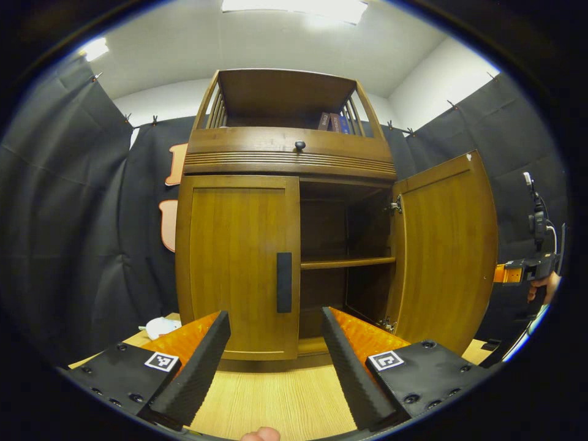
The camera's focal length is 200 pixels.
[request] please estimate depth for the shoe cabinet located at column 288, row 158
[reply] Roughly 0.458 metres.
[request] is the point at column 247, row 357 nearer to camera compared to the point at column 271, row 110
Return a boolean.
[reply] True
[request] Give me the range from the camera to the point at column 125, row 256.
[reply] Roughly 0.770 metres.
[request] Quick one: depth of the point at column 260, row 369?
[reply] Roughly 0.409 metres.
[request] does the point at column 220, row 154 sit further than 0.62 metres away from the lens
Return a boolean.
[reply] False
